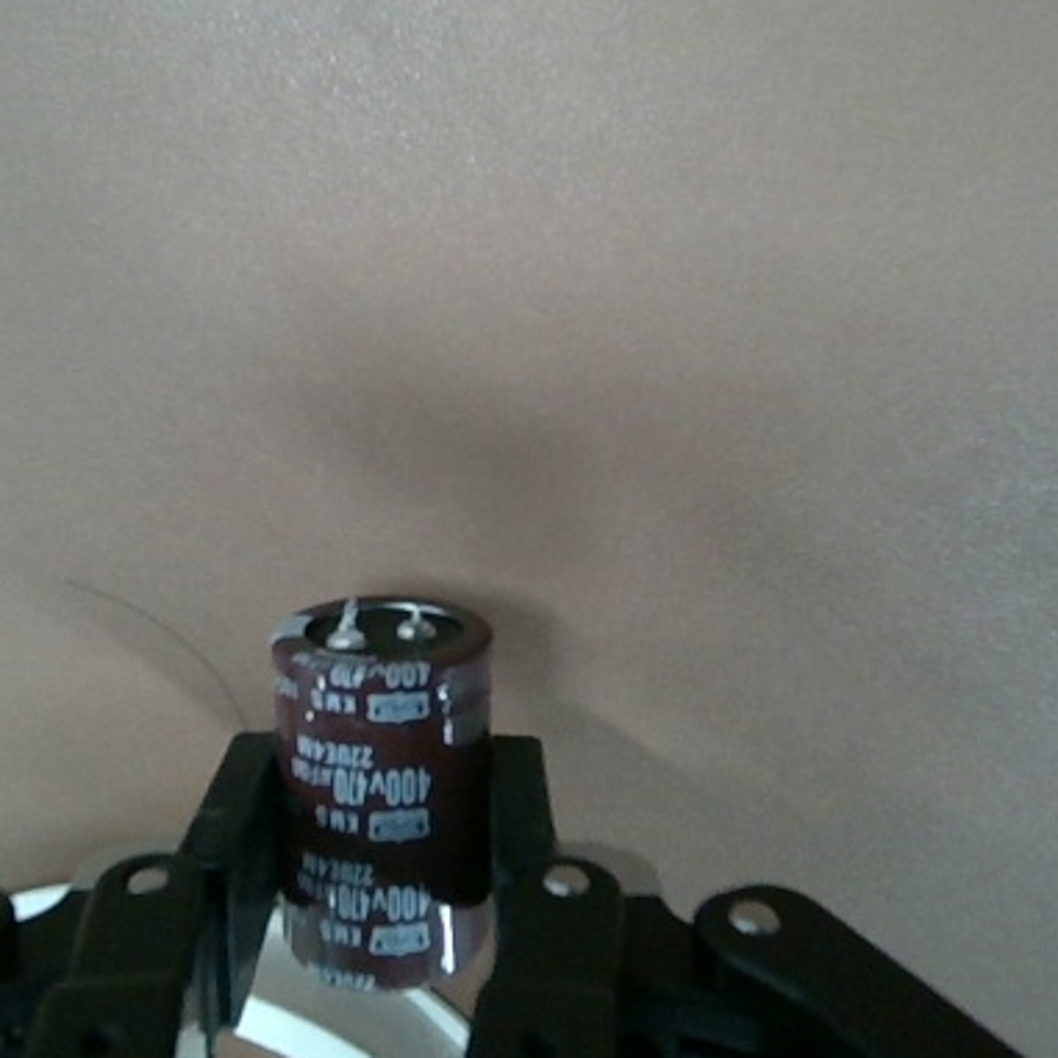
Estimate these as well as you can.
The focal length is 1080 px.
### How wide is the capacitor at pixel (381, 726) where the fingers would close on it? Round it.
0.03 m

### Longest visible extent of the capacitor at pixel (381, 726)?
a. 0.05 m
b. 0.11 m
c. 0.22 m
a

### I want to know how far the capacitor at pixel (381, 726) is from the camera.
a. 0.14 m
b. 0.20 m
a

